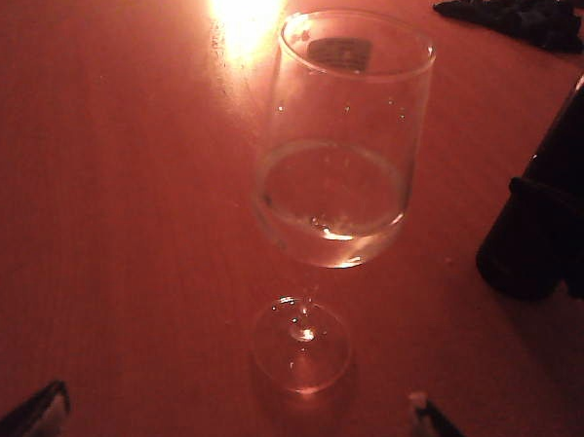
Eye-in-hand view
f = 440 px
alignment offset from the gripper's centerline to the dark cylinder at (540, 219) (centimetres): right 18.7; down 6.6
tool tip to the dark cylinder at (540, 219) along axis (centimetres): 20.8
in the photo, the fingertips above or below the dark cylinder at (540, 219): below
